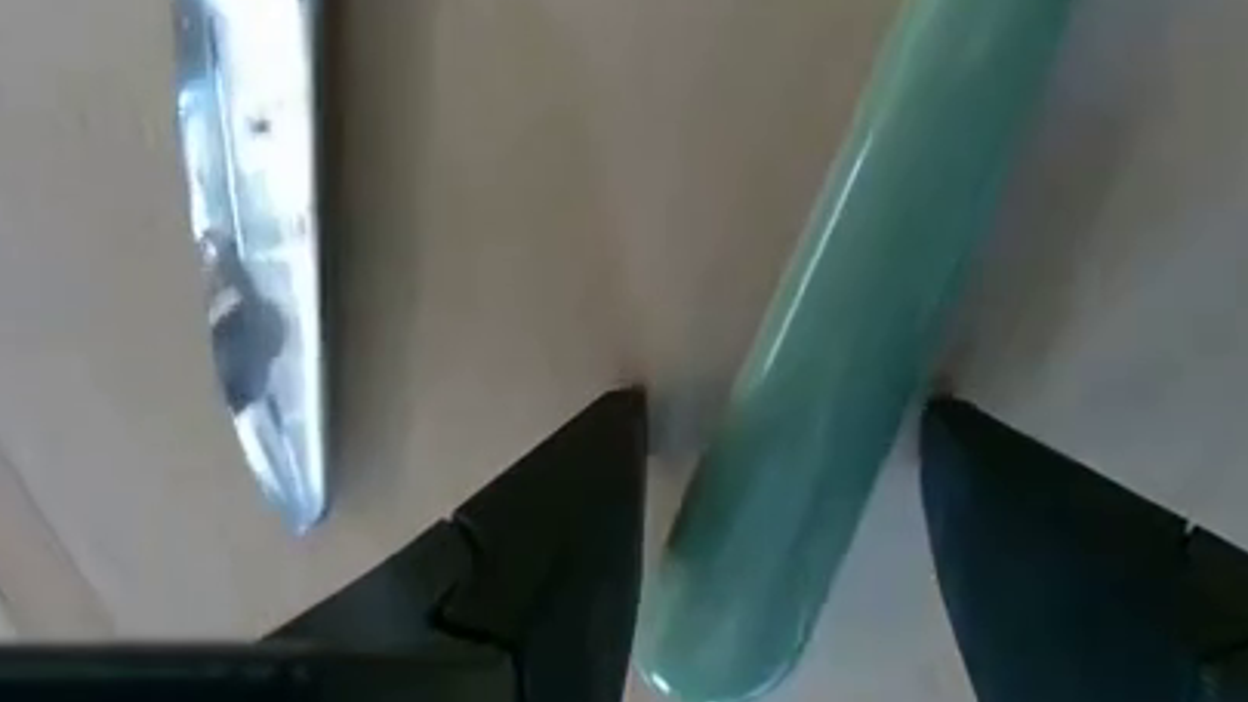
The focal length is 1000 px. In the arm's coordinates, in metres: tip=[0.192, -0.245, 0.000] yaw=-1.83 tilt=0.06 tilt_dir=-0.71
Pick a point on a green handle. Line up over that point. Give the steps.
Green handle: pixel (852, 367)
Spot straight below the gripper: (779, 453)
Gap right in the image ≈ 0.006 m
Gap up in the image ≈ 0.012 m
Image right, in the arm's axes = (cos(yaw), sin(yaw)) = (cos(-1.83), sin(-1.83)) = (-0.256, -0.967)
Image up, in the arm's axes = (-sin(yaw), cos(yaw)) = (0.967, -0.256)
Move = gap right × image right + gap up × image up = 0.006 × (-0.256, -0.967) + 0.012 × (0.967, -0.256) = (0.010, -0.009) m
Goal = tip + move = (0.192, -0.245) + (0.010, -0.009) = (0.202, -0.254) m
Length of the move = √(0.010² + (-0.009)²) = 0.013 m
Lined up to begin with (within 0.02 m)? 0.013 < 0.02, so yes
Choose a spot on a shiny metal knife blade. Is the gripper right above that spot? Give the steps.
Shiny metal knife blade: pixel (254, 152)
Spot straight below the gripper: (779, 453)
Gap right in the image ≈ -0.052 m
Gap up in the image ≈ 0.034 m
Image right, in the arm's axes = (cos(yaw), sin(yaw)) = (cos(-1.83), sin(-1.83)) = (-0.256, -0.967)
Image up, in the arm's axes = (-sin(yaw), cos(yaw)) = (0.967, -0.256)
Move = gap right × image right + gap up × image up = -0.052 × (-0.256, -0.967) + 0.034 × (0.967, -0.256) = (0.046, 0.042) m
Goal = tip + move = (0.192, -0.245) + (0.046, 0.042) = (0.238, -0.203) m
Length of the move = √(0.046² + 0.042²) = 0.062 m
Lined up (within 0.02 m)? 0.062 ≥ 0.02, so no
